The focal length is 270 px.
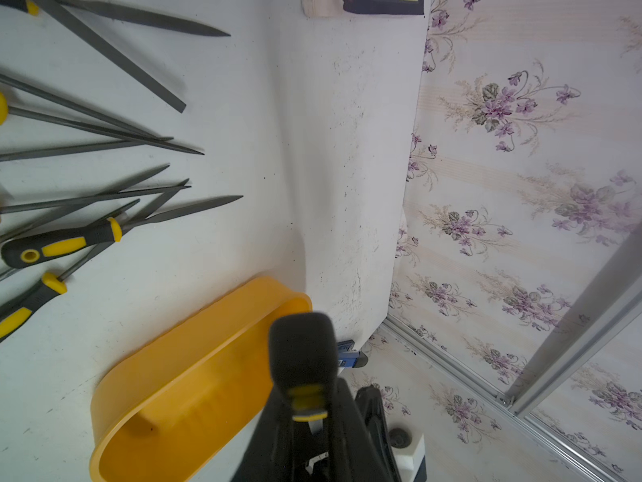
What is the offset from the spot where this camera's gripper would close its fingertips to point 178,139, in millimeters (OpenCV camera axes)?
(-116, -128, 123)

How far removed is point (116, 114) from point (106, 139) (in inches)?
0.71

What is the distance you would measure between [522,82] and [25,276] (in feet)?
2.011

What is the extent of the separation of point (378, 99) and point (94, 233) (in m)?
0.376

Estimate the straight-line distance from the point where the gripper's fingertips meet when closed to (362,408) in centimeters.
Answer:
18.7

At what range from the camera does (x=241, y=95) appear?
0.242 m

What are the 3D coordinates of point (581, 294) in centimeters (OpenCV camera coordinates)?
(48.3, 9.3, 51.3)

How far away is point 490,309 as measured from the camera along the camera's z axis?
0.671m

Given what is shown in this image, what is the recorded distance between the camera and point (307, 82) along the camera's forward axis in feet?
0.951

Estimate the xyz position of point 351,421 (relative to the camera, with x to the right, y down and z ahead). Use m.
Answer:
(0.008, 0.045, 0.072)

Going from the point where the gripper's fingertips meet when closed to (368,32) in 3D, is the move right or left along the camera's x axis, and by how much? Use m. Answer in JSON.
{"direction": "right", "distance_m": 0.061}

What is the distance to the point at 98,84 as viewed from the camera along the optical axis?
0.170m

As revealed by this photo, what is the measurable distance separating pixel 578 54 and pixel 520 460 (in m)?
0.852

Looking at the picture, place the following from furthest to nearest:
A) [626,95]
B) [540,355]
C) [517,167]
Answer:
[540,355]
[517,167]
[626,95]

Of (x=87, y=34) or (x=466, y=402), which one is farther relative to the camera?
(x=466, y=402)

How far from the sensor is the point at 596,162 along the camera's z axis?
1.334ft

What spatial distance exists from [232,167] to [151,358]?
0.192 metres

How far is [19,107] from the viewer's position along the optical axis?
14.9cm

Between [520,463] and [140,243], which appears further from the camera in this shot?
[520,463]

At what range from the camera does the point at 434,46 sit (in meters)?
0.460

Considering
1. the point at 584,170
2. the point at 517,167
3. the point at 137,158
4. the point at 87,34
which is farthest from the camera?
the point at 517,167

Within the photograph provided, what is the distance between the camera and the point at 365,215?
20.04 inches

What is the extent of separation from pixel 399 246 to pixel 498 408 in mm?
510

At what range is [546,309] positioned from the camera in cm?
57.4

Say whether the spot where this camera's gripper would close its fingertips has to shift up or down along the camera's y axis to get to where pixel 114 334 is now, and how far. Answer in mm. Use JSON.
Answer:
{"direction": "down", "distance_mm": 32}

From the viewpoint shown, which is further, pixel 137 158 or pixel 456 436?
pixel 456 436

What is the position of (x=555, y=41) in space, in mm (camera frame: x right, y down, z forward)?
(318, -253, 369)
